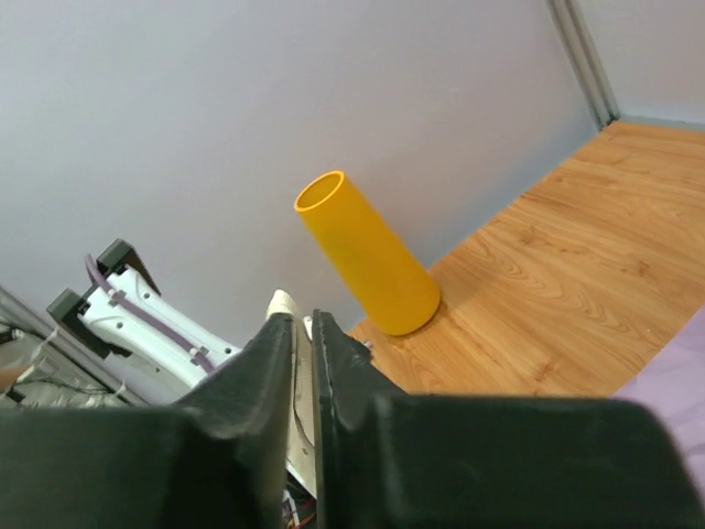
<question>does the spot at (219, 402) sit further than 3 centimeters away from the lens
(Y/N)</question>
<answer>Y</answer>
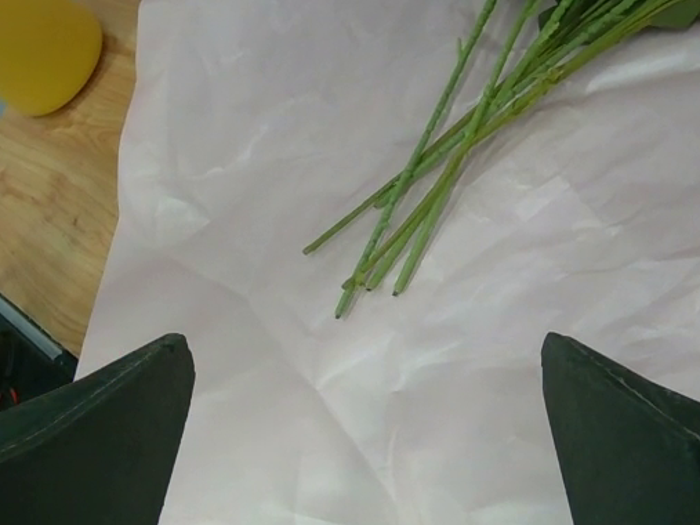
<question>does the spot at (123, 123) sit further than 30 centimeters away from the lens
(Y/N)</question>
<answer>Y</answer>
